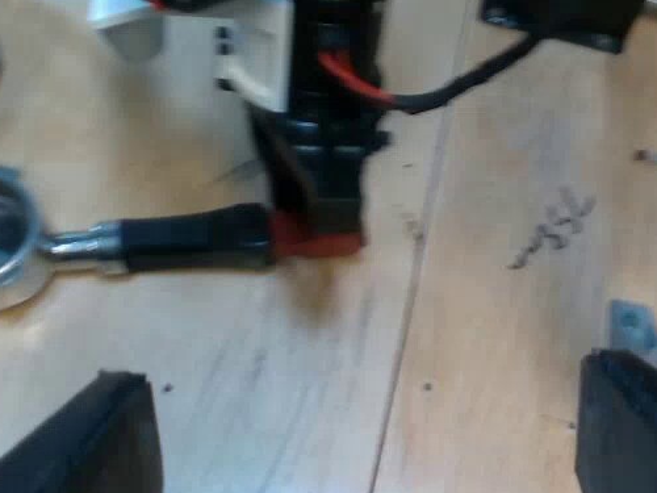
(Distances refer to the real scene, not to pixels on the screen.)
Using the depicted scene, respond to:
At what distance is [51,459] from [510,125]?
0.409 meters

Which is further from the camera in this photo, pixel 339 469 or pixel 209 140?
pixel 209 140

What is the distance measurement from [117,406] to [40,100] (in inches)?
14.83

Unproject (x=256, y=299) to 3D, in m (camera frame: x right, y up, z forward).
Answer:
(-0.035, -0.026, 0.393)

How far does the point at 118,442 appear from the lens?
0.102 meters

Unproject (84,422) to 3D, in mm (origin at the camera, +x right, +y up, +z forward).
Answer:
(-29, -21, 98)

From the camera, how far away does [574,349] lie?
0.394 m

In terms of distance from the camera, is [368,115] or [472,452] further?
[472,452]

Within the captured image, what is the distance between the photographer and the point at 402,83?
47.3 cm

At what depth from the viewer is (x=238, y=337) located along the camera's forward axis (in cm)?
38.2

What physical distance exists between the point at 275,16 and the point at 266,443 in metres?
0.186

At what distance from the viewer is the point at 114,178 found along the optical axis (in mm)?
421

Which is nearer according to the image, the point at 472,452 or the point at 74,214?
the point at 472,452

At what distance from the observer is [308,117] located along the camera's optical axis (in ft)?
1.037

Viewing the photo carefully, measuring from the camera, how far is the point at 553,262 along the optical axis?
1.372ft

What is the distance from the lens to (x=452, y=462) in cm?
36.0

